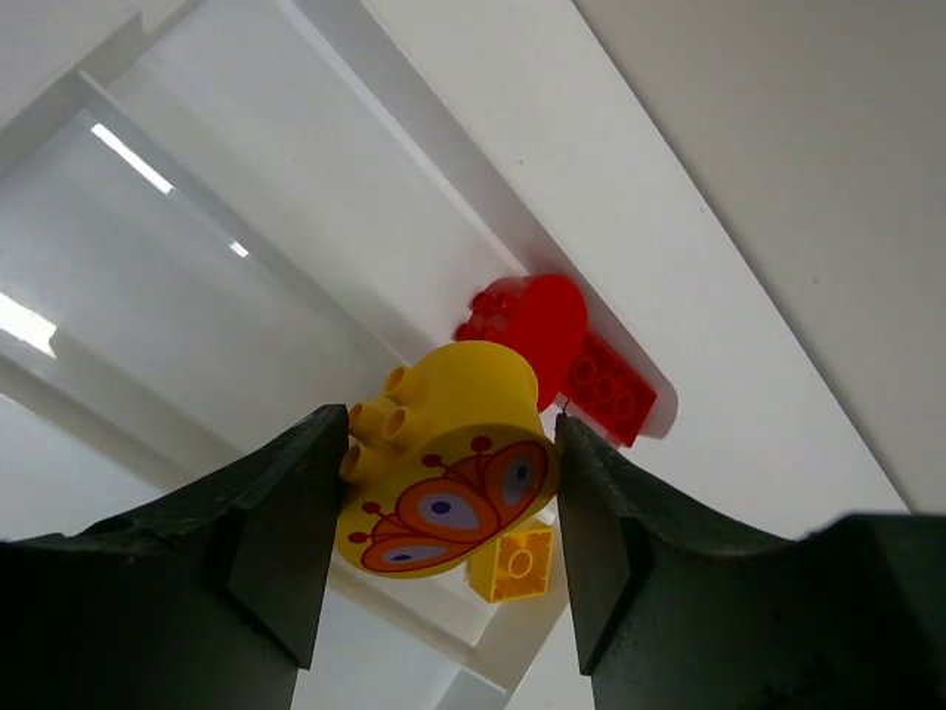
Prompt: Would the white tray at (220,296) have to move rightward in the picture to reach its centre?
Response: Yes.

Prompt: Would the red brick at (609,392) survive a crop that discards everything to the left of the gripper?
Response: Yes.

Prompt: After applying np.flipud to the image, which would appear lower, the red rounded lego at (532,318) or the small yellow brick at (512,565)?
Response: The red rounded lego.

